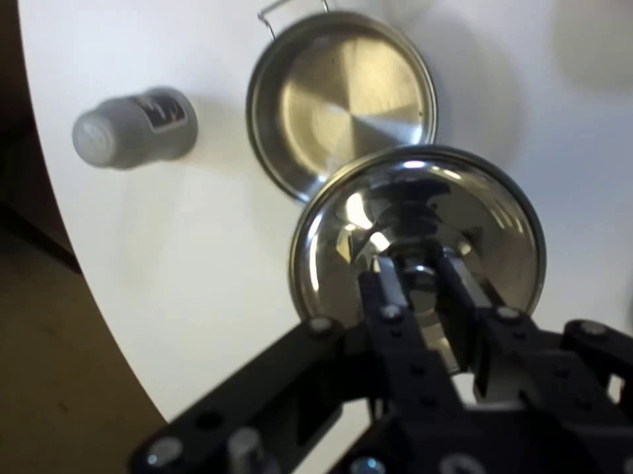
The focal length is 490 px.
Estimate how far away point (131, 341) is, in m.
0.38
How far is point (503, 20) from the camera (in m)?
0.25
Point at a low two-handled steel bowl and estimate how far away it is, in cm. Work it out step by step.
Location: (341, 99)
Opposite edges: (247, 122), (411, 44)
Size in the image = sqrt((411 - 247)^2 + (122 - 44)^2) = 182 px
Physical size ≈ 9.4 cm
Depth = focal length * physical size / size in the image = 490 * 9.4 / 182 = 25.3 cm
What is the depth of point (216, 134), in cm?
31.0
